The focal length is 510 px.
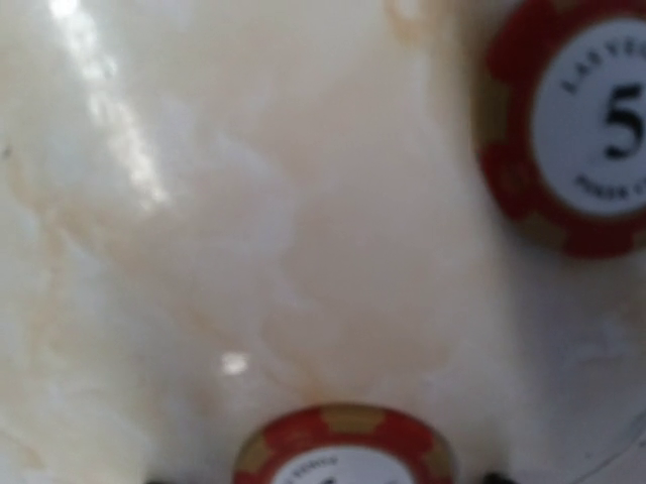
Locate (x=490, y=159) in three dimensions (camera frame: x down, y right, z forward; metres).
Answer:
(-0.010, 0.022, 0.063)

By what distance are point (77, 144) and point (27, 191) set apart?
0.011m

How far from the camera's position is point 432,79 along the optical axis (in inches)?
2.42

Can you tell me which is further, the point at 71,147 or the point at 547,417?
the point at 547,417

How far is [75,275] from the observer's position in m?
0.072

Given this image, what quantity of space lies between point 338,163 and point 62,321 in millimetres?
49

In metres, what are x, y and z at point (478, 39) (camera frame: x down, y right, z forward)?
(-0.025, 0.020, 0.059)

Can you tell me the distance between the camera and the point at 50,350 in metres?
0.078

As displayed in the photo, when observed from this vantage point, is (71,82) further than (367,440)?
No

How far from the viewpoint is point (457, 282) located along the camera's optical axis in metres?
0.073

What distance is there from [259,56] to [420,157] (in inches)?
0.94

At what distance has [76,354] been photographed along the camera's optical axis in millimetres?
78

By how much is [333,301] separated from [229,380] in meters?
0.022

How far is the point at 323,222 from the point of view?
69 mm

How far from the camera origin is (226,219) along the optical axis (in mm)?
69

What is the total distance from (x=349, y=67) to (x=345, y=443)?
0.060m

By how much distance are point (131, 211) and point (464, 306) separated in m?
0.050

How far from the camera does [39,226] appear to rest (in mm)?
69

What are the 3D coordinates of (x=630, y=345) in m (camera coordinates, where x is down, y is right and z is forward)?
(0.017, 0.053, 0.078)

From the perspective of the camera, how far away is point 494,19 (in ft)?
0.190
